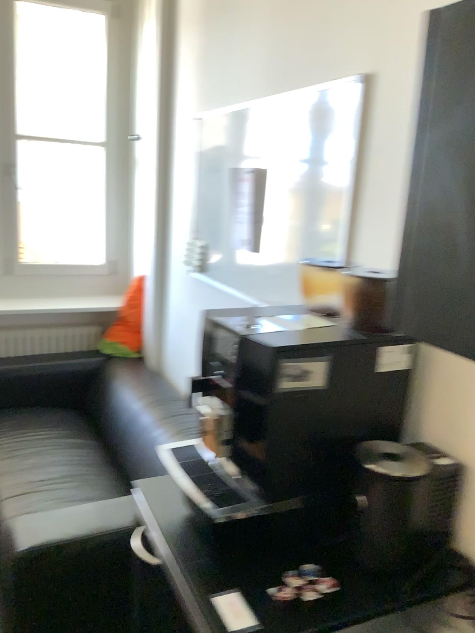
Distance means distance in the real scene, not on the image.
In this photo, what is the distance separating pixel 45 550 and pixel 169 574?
24.7 inches

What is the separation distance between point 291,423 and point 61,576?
3.03 ft

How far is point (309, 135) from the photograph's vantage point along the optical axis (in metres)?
1.58

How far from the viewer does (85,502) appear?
183 cm

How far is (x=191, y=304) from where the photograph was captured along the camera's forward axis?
2.49 m

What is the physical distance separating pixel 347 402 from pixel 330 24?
3.40 ft

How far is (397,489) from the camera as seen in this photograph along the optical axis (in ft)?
3.61

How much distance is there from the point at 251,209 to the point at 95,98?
192cm

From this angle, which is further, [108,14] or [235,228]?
[108,14]

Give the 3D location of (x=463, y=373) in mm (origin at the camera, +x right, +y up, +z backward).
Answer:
(452, -114, -1132)

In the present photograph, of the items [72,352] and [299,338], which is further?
[72,352]

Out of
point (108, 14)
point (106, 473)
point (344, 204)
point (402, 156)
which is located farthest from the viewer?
point (108, 14)

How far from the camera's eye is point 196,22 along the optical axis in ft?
7.76

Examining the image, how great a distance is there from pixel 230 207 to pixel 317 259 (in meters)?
0.59

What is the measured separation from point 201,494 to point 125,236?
2.62 meters

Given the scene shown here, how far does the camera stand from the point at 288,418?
1.11 metres

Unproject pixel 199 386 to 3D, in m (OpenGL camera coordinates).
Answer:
(-0.08, -0.14, -1.16)

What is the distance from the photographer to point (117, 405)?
2.62 m

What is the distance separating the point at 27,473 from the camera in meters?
2.29

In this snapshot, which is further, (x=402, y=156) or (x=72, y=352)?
(x=72, y=352)

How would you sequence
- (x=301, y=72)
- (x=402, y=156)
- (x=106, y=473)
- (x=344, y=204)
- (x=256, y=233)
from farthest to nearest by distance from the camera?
(x=106, y=473) → (x=256, y=233) → (x=301, y=72) → (x=344, y=204) → (x=402, y=156)

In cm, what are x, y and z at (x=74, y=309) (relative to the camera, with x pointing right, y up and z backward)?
(-94, 4, -326)

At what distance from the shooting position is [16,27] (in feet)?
10.2
